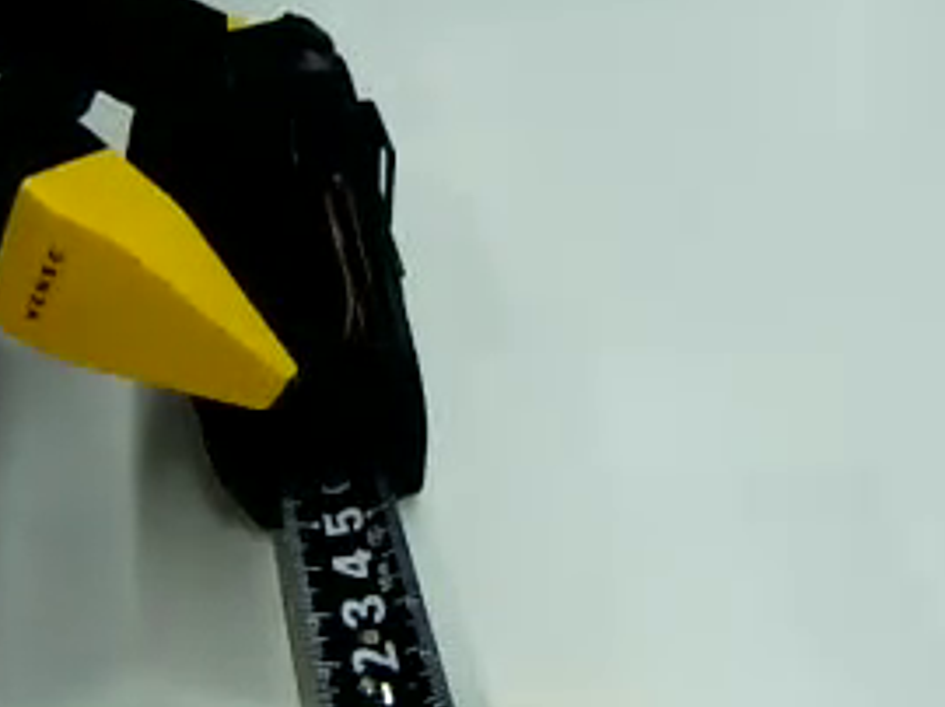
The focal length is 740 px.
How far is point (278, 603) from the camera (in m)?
0.146
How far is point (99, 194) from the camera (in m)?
0.101
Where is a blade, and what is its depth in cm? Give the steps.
Pixel: (355, 628)
Endpoints: (294, 653), (424, 612)
Size in pixels = sqrt((424 - 294)^2 + (653 - 612)^2) = 136 px
Actual size ≈ 2.4 cm
Depth = focal length * actual size / size in pixels = 740 * 2.4 / 136 = 13.1 cm
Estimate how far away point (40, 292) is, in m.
0.101
